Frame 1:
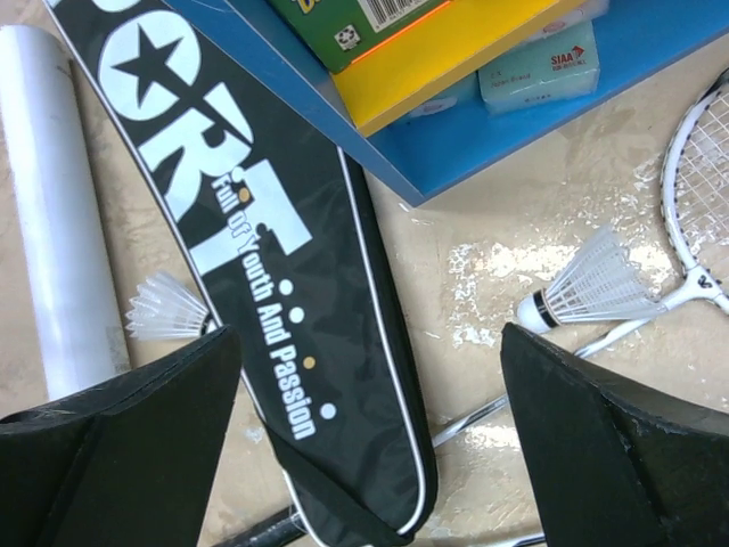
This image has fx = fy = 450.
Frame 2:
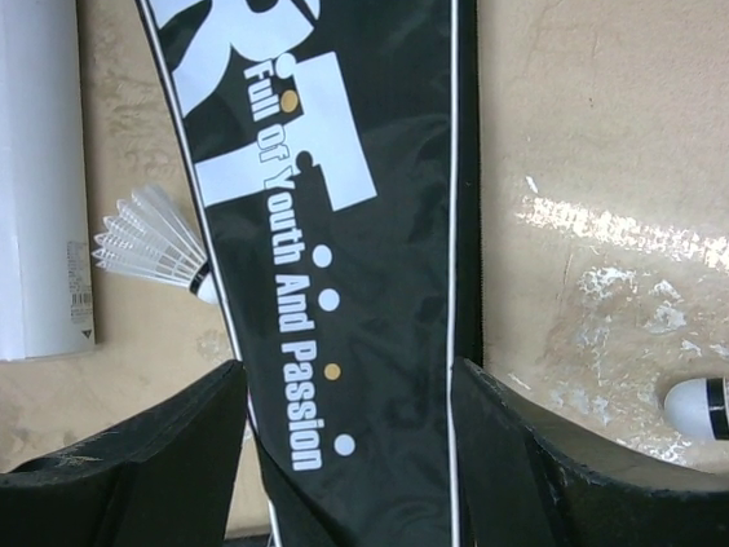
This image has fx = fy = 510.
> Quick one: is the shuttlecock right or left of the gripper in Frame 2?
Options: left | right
right
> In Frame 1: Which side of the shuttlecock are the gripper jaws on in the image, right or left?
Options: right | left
right
